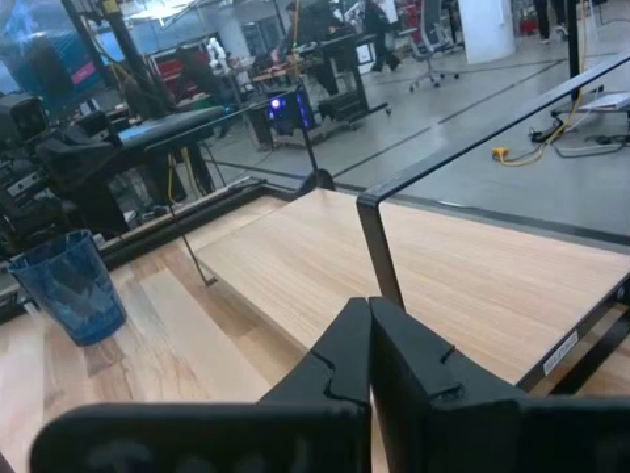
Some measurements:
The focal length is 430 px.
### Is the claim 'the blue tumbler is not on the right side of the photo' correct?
Yes

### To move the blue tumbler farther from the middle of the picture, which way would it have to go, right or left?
Left

